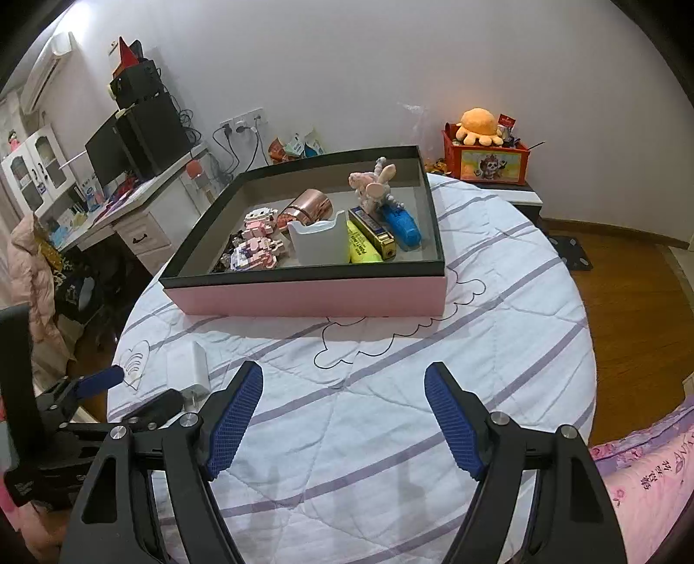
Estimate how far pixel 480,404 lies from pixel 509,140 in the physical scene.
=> About 1.143m
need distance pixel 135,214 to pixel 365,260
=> About 1.090m
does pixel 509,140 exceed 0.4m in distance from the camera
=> Yes
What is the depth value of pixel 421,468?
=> About 0.140m
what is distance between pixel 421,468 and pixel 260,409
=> About 0.128m
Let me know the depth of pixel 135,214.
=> About 0.821m
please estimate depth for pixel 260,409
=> About 0.193m
